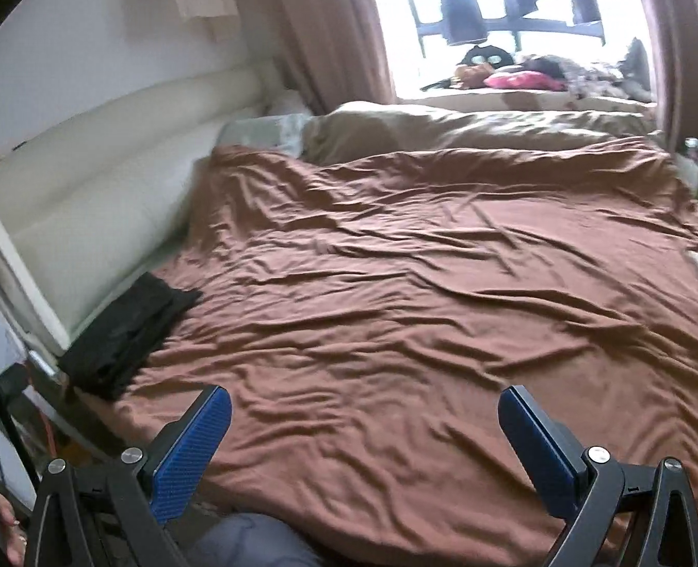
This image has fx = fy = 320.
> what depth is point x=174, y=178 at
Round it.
About 1.05 m from the camera.
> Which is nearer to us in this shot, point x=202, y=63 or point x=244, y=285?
Point x=244, y=285 is nearer the lens.
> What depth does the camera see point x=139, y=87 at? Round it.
0.96 m from the camera.
